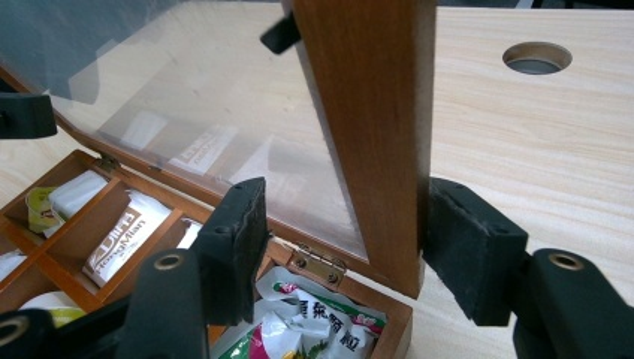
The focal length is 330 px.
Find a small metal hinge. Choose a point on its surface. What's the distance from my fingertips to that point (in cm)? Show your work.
Where the fingertips would meet: at (342, 198), depth ≈ 11.2 cm
Small metal hinge: at (313, 264), depth ≈ 14.2 cm
Forward = object depth - fingertip depth = 14.2 - 11.2 = 3.0 cm
Right of the fingertips ≈ -1.0 cm
Down from the fingertips ≈ 3.1 cm
Distance = √(forward² + right² + down²) = √(3.0² + (-1.0)² + 3.1²) = 4.4 cm
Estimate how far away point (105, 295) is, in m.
0.155
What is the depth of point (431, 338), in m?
0.160
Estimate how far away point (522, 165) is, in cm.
21.1
